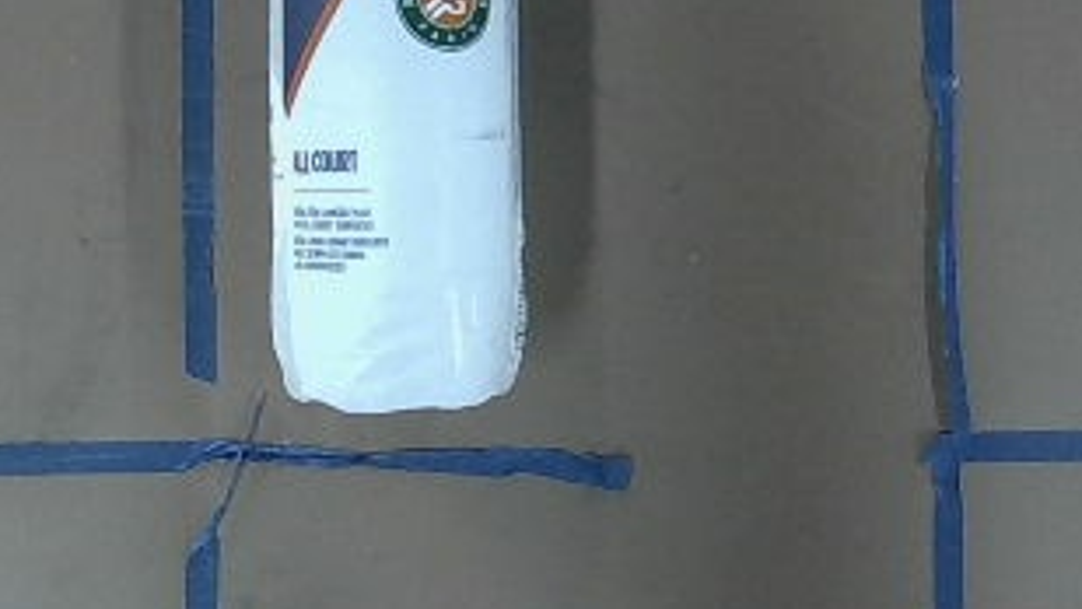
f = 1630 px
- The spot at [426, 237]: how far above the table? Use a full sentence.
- The spot at [426, 237] is 7.2 cm above the table.
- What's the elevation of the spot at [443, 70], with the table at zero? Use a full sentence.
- Measured up from the table, the spot at [443, 70] is at 7.1 cm.
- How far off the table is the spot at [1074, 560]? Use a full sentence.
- Relative to the table, the height of the spot at [1074, 560] is 0.0 cm.
